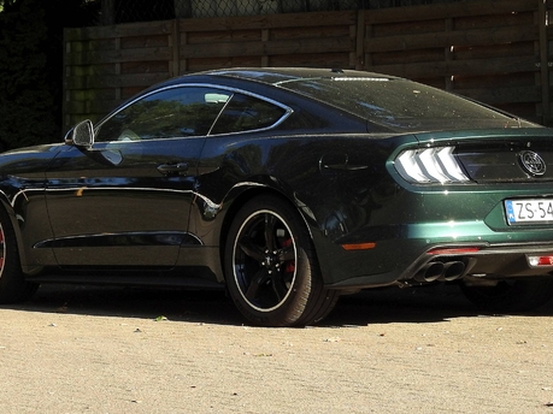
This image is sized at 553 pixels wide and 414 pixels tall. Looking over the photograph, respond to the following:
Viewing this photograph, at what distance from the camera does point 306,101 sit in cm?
822

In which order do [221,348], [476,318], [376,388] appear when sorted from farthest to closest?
1. [476,318]
2. [221,348]
3. [376,388]

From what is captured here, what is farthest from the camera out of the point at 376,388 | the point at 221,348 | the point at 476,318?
the point at 476,318

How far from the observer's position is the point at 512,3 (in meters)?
12.0

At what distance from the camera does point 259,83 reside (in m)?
8.63

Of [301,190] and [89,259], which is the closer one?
[301,190]

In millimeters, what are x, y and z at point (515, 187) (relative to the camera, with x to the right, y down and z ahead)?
(1296, -108, 7701)

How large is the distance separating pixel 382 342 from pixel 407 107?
1503mm

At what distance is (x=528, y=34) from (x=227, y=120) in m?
4.20

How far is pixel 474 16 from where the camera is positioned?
12.4m

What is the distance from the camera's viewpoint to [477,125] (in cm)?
791

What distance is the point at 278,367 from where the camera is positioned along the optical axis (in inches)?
262

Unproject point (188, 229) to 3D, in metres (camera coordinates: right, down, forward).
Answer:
(-0.52, 0.13, 8.49)

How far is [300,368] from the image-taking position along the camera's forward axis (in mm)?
6612

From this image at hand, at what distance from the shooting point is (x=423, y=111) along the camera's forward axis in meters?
8.26

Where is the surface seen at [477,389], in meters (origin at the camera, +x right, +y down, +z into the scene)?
(0.85, 0.77, 6.02)

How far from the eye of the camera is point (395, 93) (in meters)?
8.69

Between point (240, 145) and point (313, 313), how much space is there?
3.56 feet

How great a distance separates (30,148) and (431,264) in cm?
352

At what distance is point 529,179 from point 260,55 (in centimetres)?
672

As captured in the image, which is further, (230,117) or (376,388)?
(230,117)

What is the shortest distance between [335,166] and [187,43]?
7.53 meters

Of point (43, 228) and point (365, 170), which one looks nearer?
point (365, 170)
